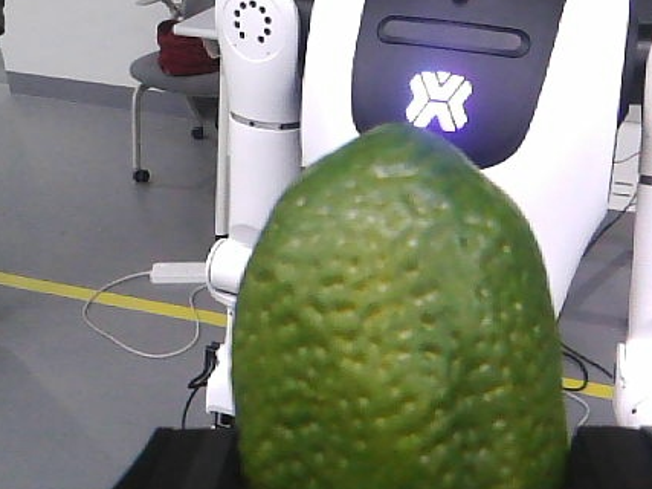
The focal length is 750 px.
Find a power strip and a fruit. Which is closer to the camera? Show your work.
Power strip: pixel (177, 272), depth ~ 248.6 cm
Fruit: pixel (397, 365), depth ~ 10.3 cm
Compare the depths: 10.3 < 248.6
Closer to the camera: fruit
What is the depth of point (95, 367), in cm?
210.2
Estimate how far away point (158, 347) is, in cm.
218.1
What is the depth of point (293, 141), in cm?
84.6
